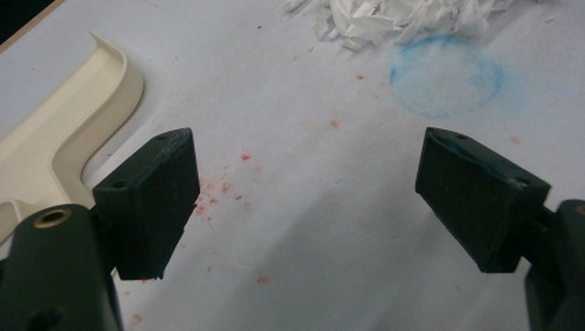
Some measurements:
The range from the camera to pixel 329,203 is 121 millimetres.
Depth comparison of pixel 210,149 and pixel 395,231: the farther is pixel 210,149.
Of pixel 127,254 and pixel 352,17, the camera is farther from pixel 352,17.
From the look of it, pixel 515,286 is 90 millimetres from the camera.
